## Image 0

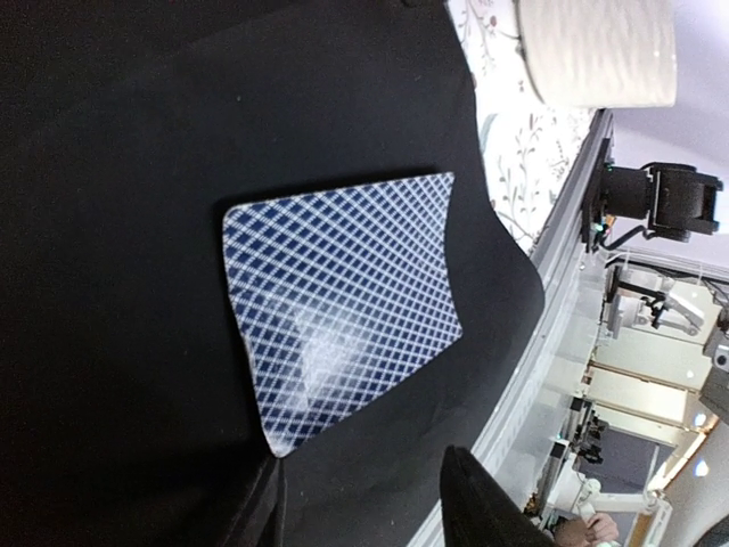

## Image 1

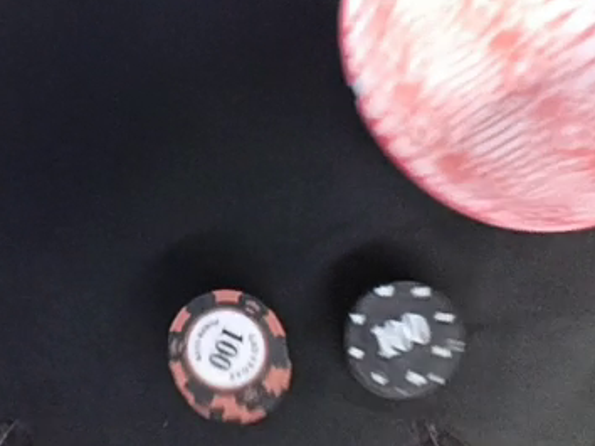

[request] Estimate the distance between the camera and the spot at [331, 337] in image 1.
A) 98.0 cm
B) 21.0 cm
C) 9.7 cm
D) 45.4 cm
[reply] B) 21.0 cm
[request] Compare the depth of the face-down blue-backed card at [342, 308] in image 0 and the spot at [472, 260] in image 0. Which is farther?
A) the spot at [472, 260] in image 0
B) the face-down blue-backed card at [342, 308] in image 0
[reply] A) the spot at [472, 260] in image 0
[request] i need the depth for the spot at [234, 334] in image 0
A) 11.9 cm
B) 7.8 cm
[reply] B) 7.8 cm
